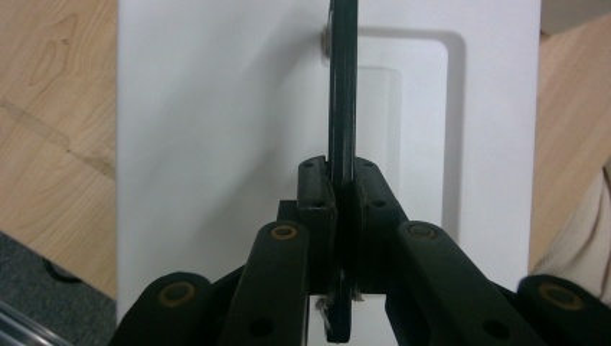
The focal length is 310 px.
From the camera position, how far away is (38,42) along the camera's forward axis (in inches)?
8.93

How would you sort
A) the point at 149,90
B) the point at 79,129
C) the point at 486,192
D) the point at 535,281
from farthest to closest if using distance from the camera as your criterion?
1. the point at 79,129
2. the point at 486,192
3. the point at 149,90
4. the point at 535,281

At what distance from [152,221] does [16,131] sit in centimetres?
15.6

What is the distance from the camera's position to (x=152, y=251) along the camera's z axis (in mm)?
167

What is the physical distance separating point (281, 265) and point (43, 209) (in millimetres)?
255

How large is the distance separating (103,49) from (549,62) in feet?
1.129

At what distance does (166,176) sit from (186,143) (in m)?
0.021

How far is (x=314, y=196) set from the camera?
8.4cm

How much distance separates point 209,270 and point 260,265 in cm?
12.0

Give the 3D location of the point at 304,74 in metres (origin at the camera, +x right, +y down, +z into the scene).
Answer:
(0.000, -0.053, 0.167)

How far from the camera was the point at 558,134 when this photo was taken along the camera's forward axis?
0.249 meters

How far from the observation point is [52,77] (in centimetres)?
22.8

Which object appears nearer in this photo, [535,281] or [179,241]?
[535,281]

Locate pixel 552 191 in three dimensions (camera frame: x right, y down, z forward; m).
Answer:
(0.199, 0.014, 0.250)

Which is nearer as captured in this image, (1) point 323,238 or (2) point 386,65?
(1) point 323,238

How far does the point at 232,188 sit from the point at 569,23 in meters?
0.256

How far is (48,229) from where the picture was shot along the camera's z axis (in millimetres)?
233

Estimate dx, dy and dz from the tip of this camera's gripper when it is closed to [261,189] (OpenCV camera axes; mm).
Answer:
(-33, 1, 56)

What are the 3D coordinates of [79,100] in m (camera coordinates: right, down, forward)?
(-0.167, -0.054, 0.230)

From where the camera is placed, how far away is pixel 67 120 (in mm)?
230

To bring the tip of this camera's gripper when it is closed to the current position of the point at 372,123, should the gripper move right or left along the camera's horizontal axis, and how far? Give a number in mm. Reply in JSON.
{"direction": "right", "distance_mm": 28}

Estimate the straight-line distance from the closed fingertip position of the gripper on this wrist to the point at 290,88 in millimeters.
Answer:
77

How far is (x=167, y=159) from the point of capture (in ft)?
0.542

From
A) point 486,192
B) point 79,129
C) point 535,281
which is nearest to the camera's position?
point 535,281

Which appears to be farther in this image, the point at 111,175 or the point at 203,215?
the point at 111,175

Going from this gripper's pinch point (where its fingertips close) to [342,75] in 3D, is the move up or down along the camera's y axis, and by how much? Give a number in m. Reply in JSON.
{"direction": "up", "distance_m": 0.036}

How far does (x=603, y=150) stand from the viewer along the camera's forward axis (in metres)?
0.252
